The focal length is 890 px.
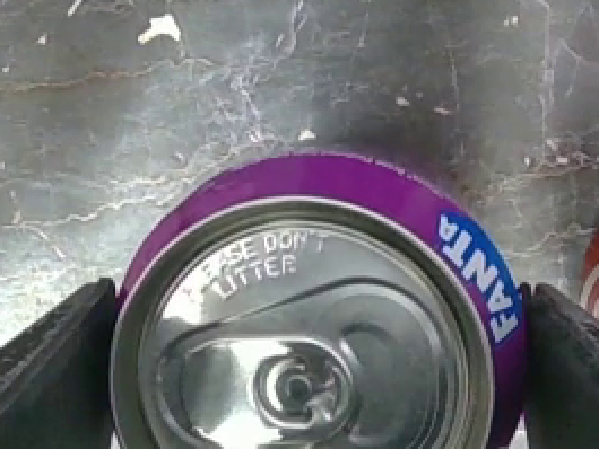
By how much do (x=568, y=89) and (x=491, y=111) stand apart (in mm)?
21

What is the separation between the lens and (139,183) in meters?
0.235

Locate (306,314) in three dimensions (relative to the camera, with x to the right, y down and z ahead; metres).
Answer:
(0.001, 0.012, 0.120)

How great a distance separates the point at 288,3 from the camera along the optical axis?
0.225 metres

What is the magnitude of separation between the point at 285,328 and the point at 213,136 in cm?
11.9

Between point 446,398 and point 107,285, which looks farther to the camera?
point 107,285

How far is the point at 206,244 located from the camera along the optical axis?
0.396 feet

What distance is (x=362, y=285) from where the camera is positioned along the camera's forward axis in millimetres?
118

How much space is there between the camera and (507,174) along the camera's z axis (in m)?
0.230

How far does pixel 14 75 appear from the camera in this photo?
0.232 metres

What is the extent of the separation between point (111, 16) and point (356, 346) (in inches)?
5.50

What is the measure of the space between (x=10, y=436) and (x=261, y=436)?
40 millimetres

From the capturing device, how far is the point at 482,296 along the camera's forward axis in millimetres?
122

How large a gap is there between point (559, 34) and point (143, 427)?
0.152 metres

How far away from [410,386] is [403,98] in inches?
4.76

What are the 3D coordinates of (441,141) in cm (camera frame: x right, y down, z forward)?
(3.7, -2.2, 22.9)

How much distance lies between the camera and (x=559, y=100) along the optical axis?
0.226 meters

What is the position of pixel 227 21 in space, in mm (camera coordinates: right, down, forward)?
(-18, -52, 226)

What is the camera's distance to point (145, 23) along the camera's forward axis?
228 mm
